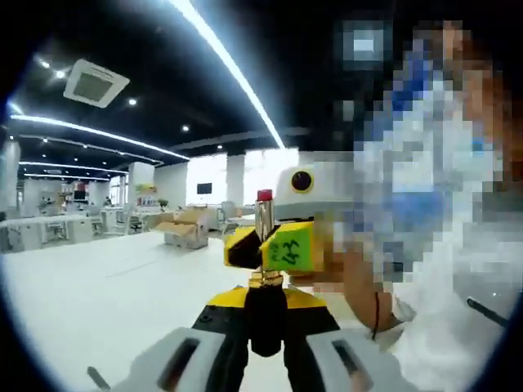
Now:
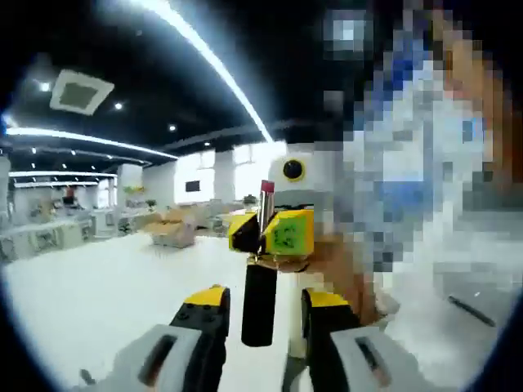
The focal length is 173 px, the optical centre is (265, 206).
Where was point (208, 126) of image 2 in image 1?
[221, 129]
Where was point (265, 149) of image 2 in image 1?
[278, 155]
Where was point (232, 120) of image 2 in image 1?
[245, 124]
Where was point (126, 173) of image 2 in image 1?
[137, 171]
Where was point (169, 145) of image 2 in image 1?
[182, 146]
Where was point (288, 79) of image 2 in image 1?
[302, 85]
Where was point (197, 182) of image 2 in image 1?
[209, 184]
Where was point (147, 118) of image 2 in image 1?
[161, 119]
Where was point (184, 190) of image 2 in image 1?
[195, 192]
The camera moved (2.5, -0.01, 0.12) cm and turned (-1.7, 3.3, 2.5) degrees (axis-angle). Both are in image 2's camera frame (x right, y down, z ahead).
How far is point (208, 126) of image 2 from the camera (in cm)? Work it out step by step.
Same point in image 1: (221, 129)
Lens distortion: too large to triangulate
Depth by eye ≈ 429.9 cm
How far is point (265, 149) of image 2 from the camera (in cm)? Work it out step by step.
Same point in image 1: (278, 155)
Lens distortion: small
Corrected for the turn = (278, 155) rotated by (1.7, -3.3, -2.5) degrees = (266, 149)
Disparity in x = 266 - 265 = 1 px, too small to triangulate
Depth by eye ≈ 555.8 cm
